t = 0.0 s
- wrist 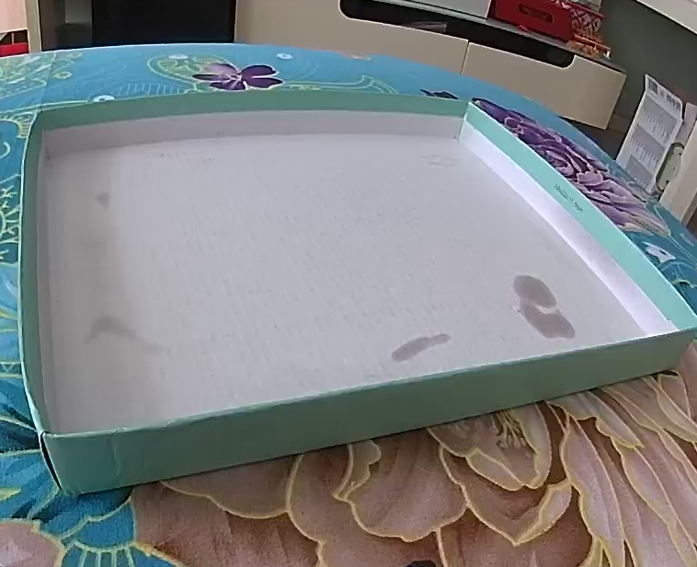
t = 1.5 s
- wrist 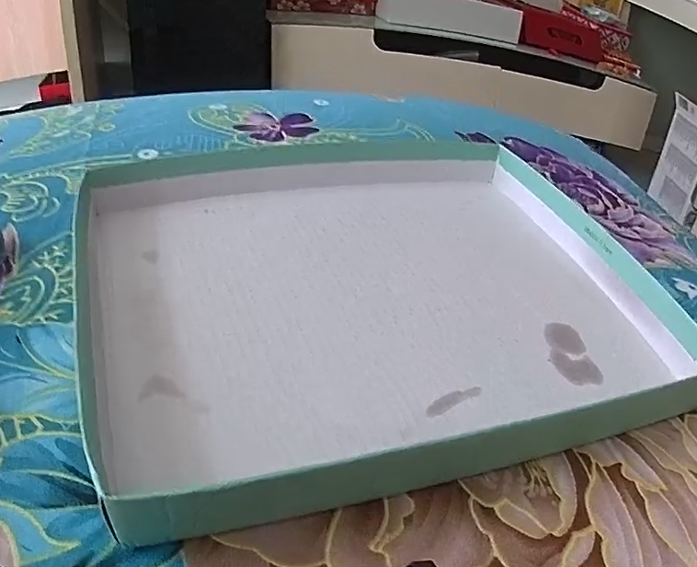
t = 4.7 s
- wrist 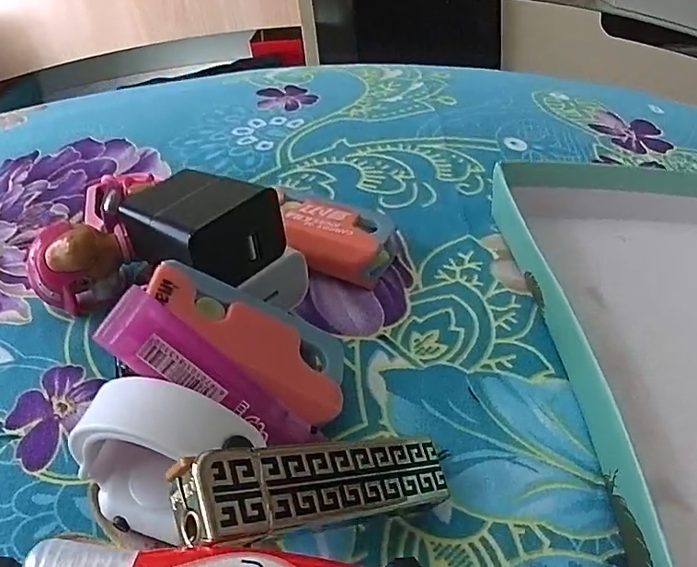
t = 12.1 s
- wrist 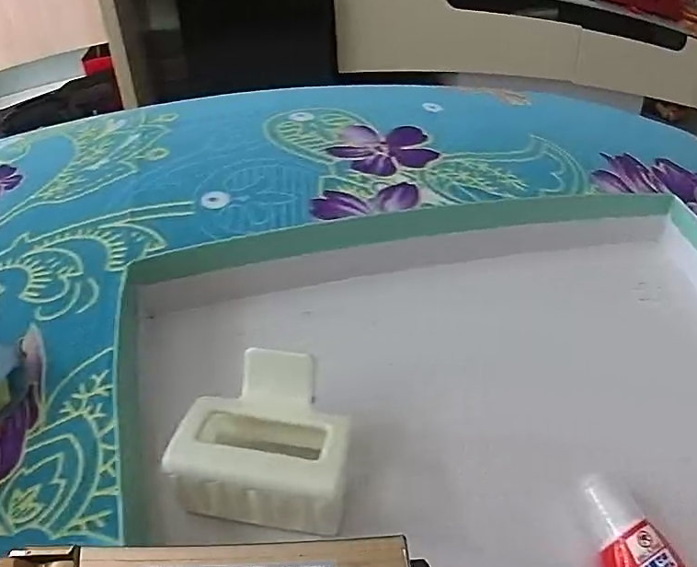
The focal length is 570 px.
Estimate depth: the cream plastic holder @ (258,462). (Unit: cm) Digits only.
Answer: 14.7
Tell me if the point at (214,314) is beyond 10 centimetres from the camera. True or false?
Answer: true
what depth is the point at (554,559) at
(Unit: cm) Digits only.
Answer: 15.9
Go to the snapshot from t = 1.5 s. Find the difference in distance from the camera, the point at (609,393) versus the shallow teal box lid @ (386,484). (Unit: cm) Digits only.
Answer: 7.1
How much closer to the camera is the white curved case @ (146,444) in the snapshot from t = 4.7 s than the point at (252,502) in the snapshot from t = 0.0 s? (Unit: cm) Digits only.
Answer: 2.6
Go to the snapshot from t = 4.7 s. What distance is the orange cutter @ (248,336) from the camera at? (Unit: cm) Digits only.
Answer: 17.0
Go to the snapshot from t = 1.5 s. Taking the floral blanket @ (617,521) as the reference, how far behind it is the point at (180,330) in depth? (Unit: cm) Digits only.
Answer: 4.9
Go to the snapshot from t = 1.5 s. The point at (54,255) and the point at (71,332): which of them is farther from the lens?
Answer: point at (54,255)
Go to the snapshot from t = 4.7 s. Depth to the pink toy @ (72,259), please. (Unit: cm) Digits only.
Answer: 20.6
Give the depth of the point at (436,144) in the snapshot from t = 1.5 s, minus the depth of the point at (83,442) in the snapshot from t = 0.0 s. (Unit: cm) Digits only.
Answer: 26.1
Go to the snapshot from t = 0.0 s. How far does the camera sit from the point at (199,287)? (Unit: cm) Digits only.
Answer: 22.3
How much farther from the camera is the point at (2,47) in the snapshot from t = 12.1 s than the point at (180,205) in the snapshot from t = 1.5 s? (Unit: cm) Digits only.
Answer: 81.0
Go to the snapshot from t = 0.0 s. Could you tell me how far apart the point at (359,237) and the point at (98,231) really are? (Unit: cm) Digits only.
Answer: 12.2
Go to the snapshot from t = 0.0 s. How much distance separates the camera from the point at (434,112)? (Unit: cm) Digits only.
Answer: 39.1
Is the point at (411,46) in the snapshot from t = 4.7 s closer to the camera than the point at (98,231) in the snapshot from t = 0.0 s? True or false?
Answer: false
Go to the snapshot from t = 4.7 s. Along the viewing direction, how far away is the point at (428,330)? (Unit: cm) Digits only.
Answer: 22.1
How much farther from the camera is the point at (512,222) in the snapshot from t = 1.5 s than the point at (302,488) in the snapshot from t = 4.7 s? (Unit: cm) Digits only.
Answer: 24.4
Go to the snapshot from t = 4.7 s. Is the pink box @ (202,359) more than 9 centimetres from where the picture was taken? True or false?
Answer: true
